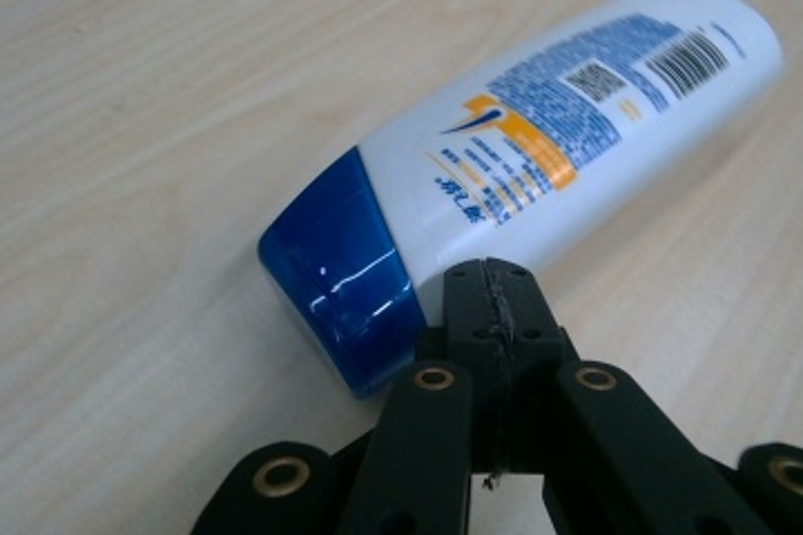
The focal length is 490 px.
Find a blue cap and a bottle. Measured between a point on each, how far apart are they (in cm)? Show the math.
Blue cap: at (329, 253), depth ≈ 10.9 cm
Bottle: at (498, 170), depth ≈ 11.7 cm
Difference across the image ≈ 4.4 cm
Depth difference = 11.7 - 10.9 = 0.8 cm
Distance = √(difference across the image² + depth difference²) = √(4.4² + 0.8²) = 4.5 cm
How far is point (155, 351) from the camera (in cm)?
12.4
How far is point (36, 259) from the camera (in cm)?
12.7
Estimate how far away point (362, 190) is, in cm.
11.5
